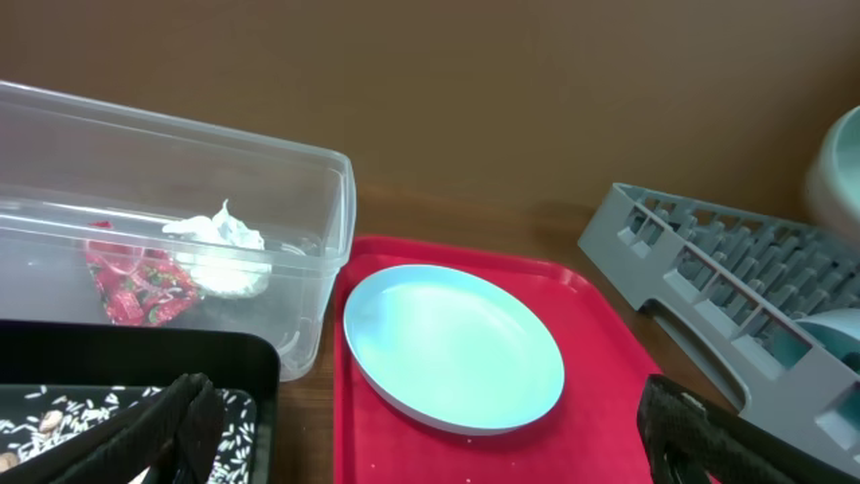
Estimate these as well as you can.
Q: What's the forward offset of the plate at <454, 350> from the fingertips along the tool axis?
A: about 22.0 cm
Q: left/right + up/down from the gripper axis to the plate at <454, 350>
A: 2.0 cm right / 17.1 cm down
